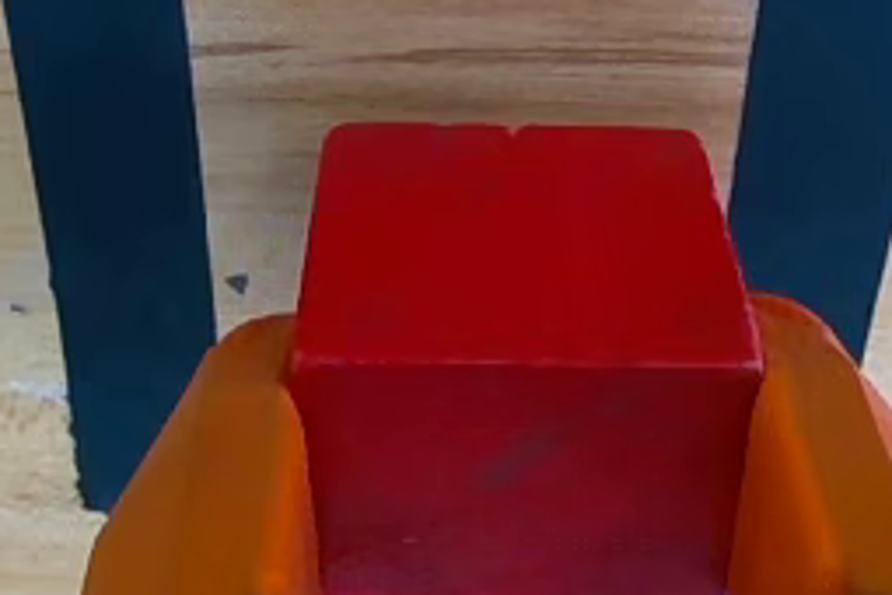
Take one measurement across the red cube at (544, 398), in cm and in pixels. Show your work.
True span ≈ 3.9 cm
Edge pixels: (294, 394), (753, 402)
Span in pixels = √((753 − 294)² + (402 − 394)²) = 459 px
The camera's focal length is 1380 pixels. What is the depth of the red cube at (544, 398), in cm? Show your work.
Distance = focal length × true span / span in pixels = 1380 × 3.9 / 459 = 11.7 cm
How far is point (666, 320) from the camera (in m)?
0.118
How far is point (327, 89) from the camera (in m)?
0.155
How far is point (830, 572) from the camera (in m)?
0.099
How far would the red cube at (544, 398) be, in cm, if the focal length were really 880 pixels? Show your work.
Distance = focal length × true span / span in pixels = 880 × 3.9 / 459 = 7.5 cm
